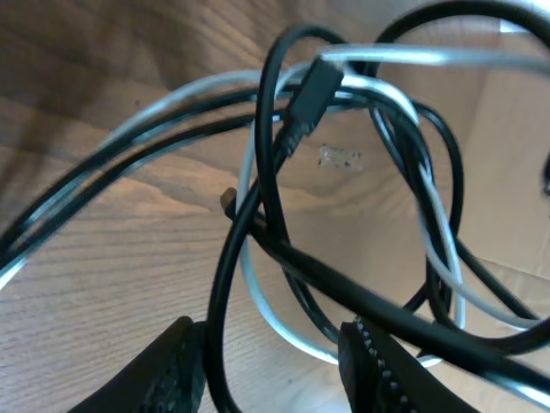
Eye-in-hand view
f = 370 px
Estimate the real-world distance between pixel <342, 231> and pixel <78, 360>. I need it in centimeters. Tell me briefly. -> Roughly 23.8 cm in a straight line.
Estimate the real-world distance between pixel <9, 191> and pixel <81, 381>. I need it in centimeters. Tell me briefly. -> Roughly 9.1 cm in a straight line.
Estimate the real-world distance between pixel <424, 392> and pixel <460, 34>. I need it in centimeters. Tell me briefly. -> Roughly 52.1 cm in a straight line.
Which sits closer to the camera, pixel <424, 392> or pixel <78, 360>, in this frame? Tell me briefly. -> It looks like pixel <424, 392> is nearer.
Depth difference? pixel <81, 381> vs. pixel <9, 191>. I need it in centimeters. Tell me briefly. -> Approximately 4.2 cm.
I'd like to know which is nearer the camera: pixel <460, 34> or pixel <342, 231>. Tell me briefly. -> pixel <342, 231>
